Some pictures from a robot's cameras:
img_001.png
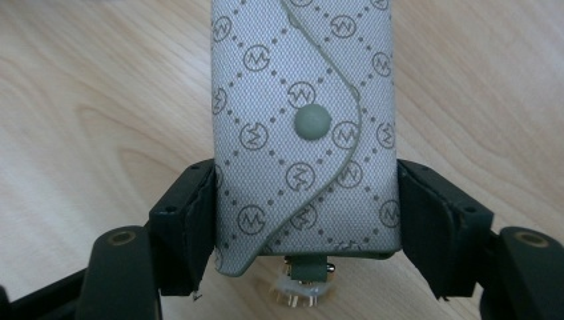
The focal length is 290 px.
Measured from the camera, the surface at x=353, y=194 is 8.5 centimeters away.
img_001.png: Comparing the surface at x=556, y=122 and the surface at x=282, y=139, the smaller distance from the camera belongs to the surface at x=282, y=139.
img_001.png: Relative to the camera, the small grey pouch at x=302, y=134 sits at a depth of 8.4 centimeters.
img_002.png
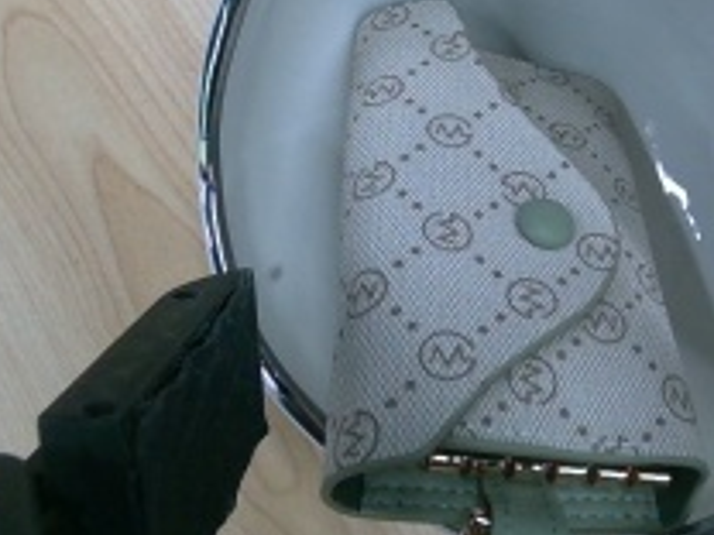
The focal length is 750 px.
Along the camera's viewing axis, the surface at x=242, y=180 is 13.9 centimeters out.
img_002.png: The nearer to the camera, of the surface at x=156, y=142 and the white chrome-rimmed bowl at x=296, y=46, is the white chrome-rimmed bowl at x=296, y=46.
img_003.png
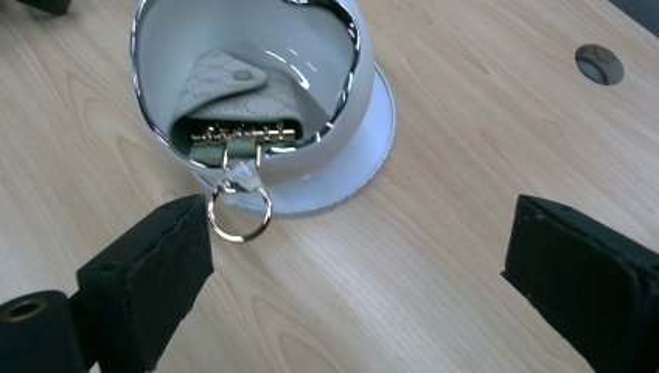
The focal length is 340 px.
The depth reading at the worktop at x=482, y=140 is 27.8 centimeters.
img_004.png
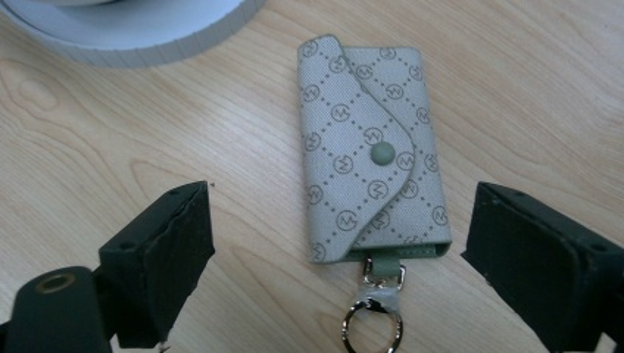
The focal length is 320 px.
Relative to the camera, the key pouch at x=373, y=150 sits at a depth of 13.6 centimeters.
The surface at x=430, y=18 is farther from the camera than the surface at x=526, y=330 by 4.2 centimeters.
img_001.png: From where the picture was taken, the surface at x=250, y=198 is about 8.5 centimeters away.
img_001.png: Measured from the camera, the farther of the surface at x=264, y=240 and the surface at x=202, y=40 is the surface at x=202, y=40.
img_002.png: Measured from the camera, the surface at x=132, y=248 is 20.2 centimeters away.
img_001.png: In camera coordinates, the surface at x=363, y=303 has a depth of 13.6 centimeters.
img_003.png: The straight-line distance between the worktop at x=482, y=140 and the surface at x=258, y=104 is 19.7 centimeters.
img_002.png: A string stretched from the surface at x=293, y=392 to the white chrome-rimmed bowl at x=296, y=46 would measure 6.6 centimeters.
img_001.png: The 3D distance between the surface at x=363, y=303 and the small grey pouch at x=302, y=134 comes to 9.8 centimeters.
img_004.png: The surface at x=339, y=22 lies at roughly 18.4 centimeters from the camera.
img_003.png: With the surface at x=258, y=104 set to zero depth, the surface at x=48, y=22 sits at 10.9 centimeters.
